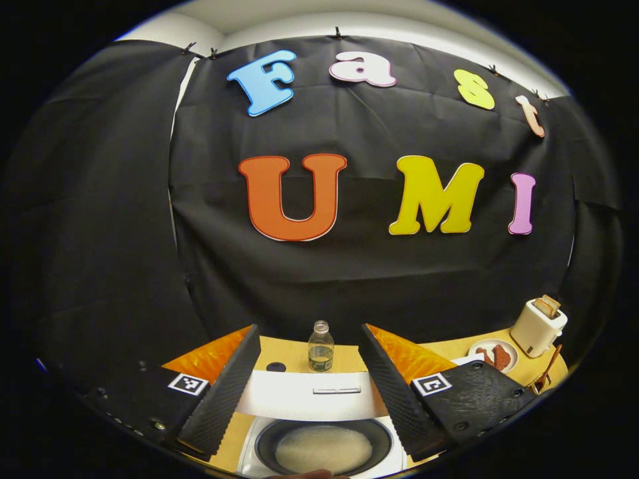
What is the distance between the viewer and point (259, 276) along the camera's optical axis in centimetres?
64.2

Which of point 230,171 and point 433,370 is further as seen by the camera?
point 230,171

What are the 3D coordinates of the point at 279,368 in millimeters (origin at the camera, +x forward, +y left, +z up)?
(471, 106, -395)

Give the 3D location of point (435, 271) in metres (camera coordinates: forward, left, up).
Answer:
(0.632, -0.390, -0.119)

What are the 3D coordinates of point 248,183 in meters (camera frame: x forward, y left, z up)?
(0.592, 0.211, 0.192)

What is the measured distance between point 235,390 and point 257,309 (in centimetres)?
66.0

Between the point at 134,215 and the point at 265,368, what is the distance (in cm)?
61.8

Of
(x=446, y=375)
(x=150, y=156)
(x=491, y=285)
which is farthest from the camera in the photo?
(x=491, y=285)

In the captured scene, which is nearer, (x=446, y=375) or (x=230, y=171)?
(x=446, y=375)

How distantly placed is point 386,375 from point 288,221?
56.3 cm

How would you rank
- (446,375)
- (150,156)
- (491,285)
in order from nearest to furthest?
(446,375) → (150,156) → (491,285)

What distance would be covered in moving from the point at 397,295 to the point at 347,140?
574 millimetres

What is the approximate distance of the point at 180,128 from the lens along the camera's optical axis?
20.53 inches

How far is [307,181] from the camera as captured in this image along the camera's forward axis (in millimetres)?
586

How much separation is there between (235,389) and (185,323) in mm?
723

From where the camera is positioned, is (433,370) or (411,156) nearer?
(433,370)

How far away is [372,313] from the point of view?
67.5 centimetres

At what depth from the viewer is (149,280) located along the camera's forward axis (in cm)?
49.0

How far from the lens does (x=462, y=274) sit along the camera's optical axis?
2.035 ft

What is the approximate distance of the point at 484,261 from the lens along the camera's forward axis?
1.955ft

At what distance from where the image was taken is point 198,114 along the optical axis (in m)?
0.525

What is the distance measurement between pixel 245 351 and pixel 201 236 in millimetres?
601

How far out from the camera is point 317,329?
0.393 m
